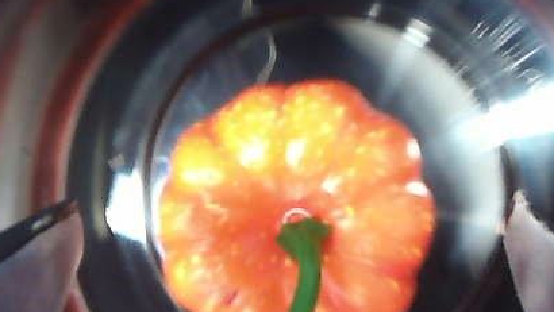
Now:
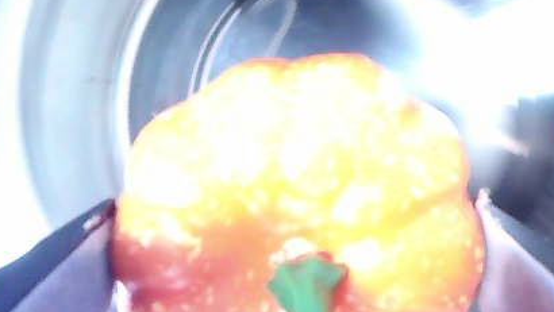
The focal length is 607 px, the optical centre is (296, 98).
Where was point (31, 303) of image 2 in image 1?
on the gripper
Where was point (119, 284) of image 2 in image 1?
moved
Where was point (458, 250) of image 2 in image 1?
moved
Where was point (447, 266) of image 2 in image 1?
moved
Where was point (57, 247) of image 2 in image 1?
on the gripper
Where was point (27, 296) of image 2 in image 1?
on the gripper
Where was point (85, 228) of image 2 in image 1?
on the gripper
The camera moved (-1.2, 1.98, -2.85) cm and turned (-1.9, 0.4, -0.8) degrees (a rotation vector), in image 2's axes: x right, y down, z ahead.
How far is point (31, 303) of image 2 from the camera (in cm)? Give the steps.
Same point in image 1: it moves with the camera, so can't triangulate
Depth by eye: about 9.8 cm
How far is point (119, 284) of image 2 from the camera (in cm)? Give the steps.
Same point in image 1: it moved, so can't triangulate
Depth by eye: about 12.8 cm
